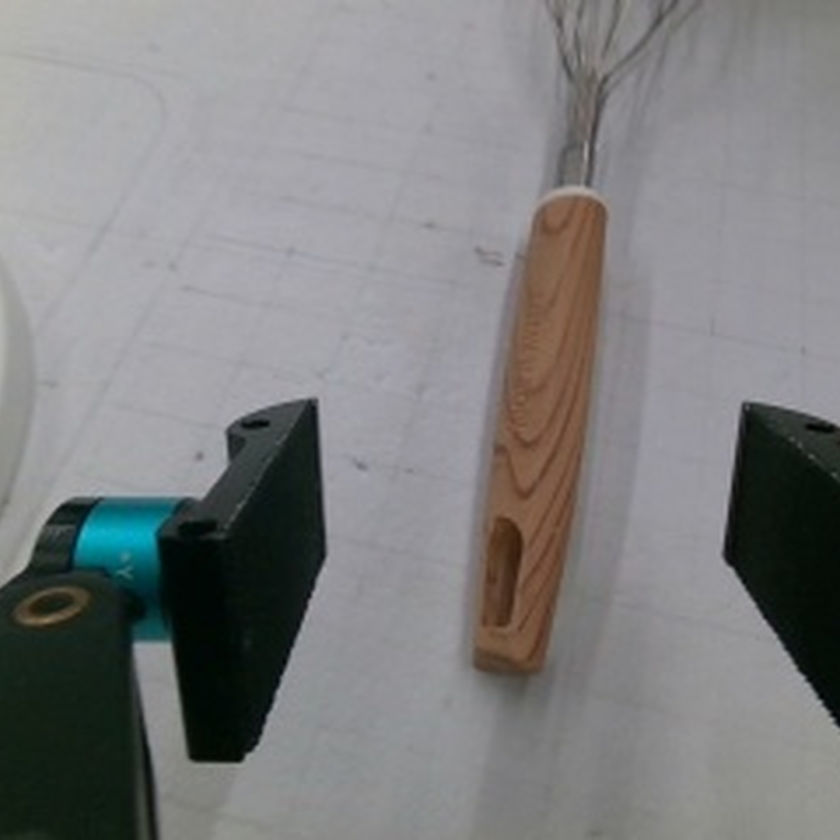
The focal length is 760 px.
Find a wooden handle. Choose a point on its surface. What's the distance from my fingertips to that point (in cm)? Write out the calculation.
Where the fingertips would meet: pixel (520, 470), depth ≈ 11.4 cm
Wooden handle: pixel (554, 327), depth ≈ 17.9 cm
Ahead = object depth − fingertip depth = 17.9 − 11.4 = 6.5 cm
Right of the fingertips ≈ 1.4 cm
Down from the fingertips ≈ -2.9 cm
Total distance = √(ahead² + right² + down²) = √(6.5² + 1.4² + (-2.9)²) = 7.3 cm
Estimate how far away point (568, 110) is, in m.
0.253
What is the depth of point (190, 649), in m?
0.074
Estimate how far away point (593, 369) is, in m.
0.184
